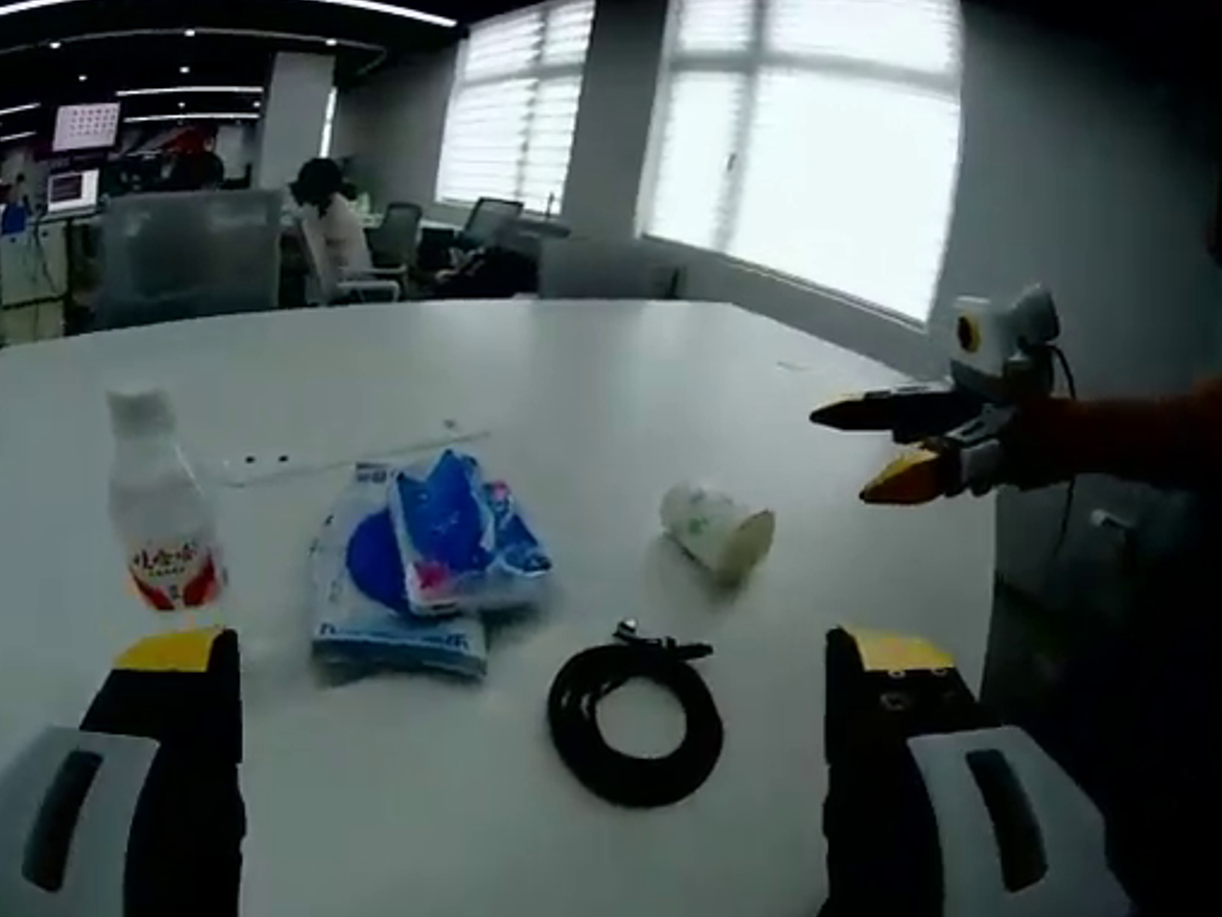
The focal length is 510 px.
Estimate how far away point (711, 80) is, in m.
2.444
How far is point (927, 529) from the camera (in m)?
0.465
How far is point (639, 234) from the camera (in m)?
3.043
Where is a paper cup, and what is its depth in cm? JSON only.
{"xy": [731, 534], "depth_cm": 37.2}
